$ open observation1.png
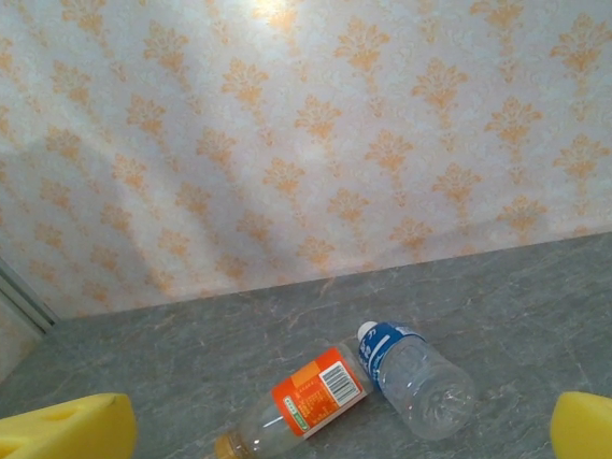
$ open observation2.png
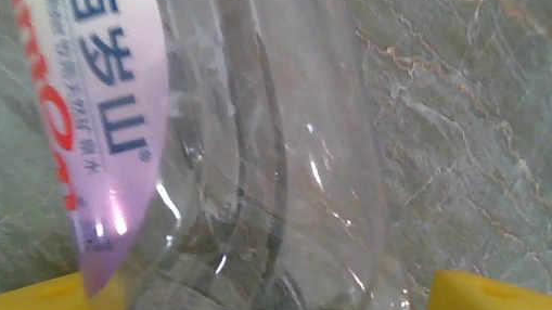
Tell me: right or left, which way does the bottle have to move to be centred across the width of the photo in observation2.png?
right
